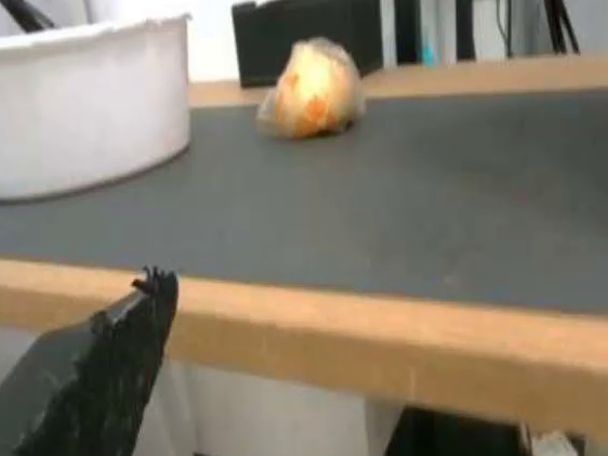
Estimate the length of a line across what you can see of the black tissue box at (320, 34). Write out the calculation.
Real size ≈ 22.0 cm
Opposite edges: (236, 44), (380, 28)
Size in the image = √((380 − 236)² + (44 − 28)²) = 145 px
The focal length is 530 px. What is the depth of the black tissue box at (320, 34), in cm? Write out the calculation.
Depth = focal length × real size ÷ size in the image = 530 × 22.0 ÷ 145 = 80.4 cm
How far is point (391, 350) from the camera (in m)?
0.221
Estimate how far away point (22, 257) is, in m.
0.356
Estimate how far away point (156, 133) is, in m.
0.458
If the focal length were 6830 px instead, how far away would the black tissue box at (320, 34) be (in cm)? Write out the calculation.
Depth = focal length × real size ÷ size in the image = 6830 × 22.0 ÷ 145 = 1036.3 cm
